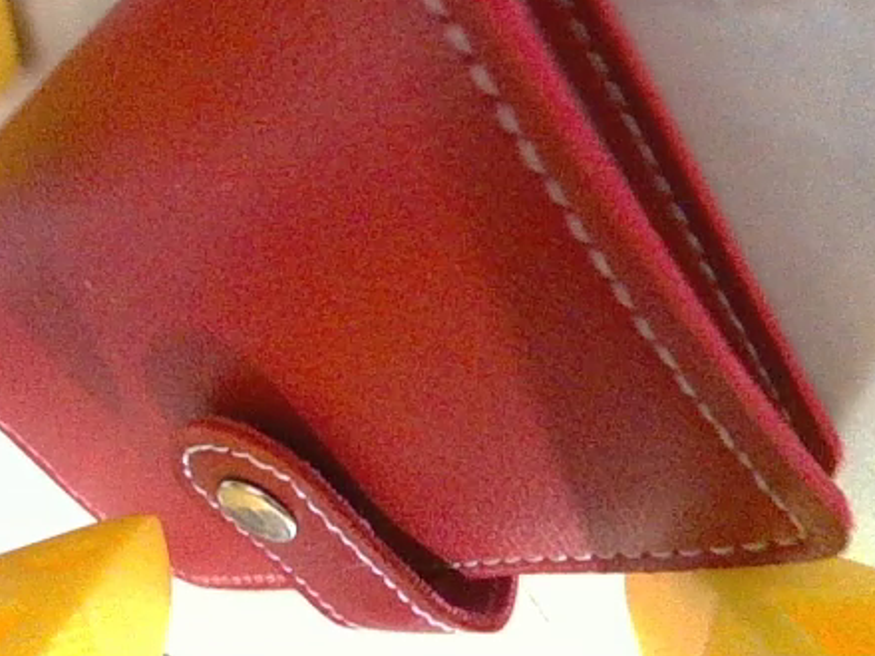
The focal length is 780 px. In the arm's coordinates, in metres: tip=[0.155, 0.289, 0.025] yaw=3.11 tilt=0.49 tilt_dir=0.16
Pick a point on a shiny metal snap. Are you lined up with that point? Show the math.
Shiny metal snap: pixel (247, 505)
Spot straight below the gripper: (395, 553)
Offset right in the image ≈ -0.014 m
Offset up in the image ≈ 0.011 m
Image right, in the arm's axes = (cos(yaw), sin(yaw)) = (cos(3.11), sin(3.11)) = (-1.000, 0.032)
Image up, in the arm's axes = (-sin(yaw), cos(yaw)) = (-0.032, -1.000)
Move = offset right * image right + offset up * image up = -0.014 * (-1.000, 0.032) + 0.011 * (-0.032, -1.000) = (0.014, -0.011) m
Target = tip + move = (0.155, 0.289) + (0.014, -0.011) = (0.169, 0.278) m
Distance to move = sqrt(0.014^2 + (-0.011)^2) = 0.018 m
Lined up (within 0.02 m)? 0.018 < 0.02, so yes
